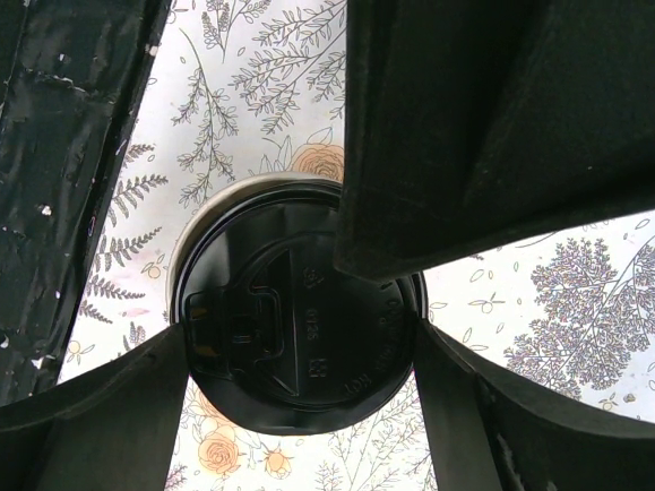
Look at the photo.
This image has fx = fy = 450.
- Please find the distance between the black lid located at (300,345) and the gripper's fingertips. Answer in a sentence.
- The black lid is located 0.5 cm from the end effector's fingertips.
